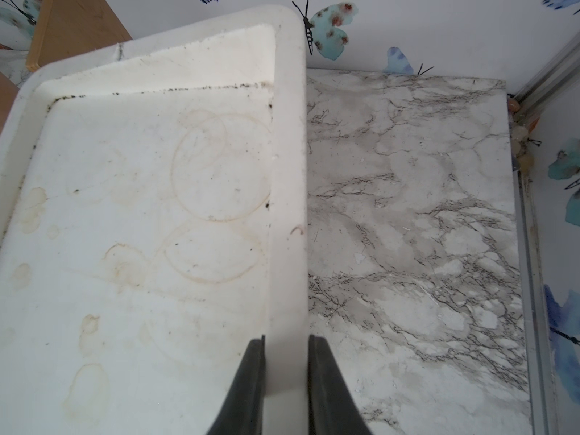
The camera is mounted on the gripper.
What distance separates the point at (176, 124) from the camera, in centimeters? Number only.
13.6
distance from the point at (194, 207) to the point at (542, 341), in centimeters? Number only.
49.4
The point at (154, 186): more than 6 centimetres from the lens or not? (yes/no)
yes
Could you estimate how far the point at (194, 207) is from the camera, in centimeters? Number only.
12.1
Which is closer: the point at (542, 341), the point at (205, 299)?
point at (205, 299)
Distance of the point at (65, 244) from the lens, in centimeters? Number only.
12.7
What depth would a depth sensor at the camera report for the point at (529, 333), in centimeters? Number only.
33.6
